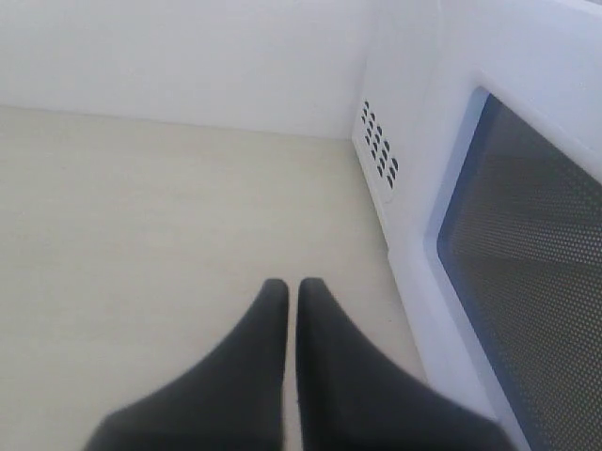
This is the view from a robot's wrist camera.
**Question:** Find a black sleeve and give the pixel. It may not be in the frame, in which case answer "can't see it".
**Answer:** can't see it

